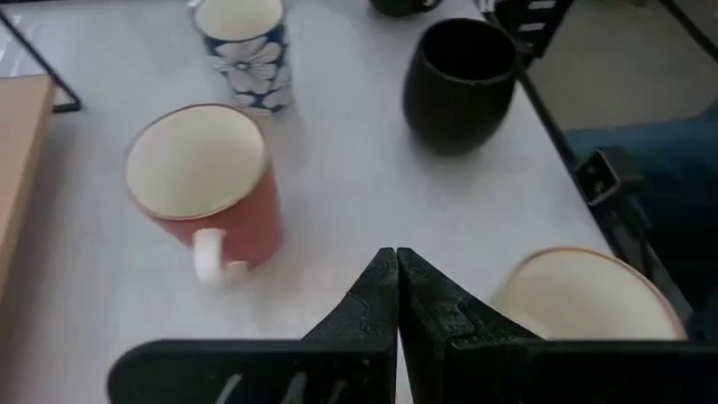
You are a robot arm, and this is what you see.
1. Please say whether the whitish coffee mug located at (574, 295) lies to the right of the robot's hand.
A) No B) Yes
B)
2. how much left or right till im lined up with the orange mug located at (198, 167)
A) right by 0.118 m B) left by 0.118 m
B)
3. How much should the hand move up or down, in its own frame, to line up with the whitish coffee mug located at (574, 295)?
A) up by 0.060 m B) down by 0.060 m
B)
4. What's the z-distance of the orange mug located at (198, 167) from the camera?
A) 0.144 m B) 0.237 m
B)
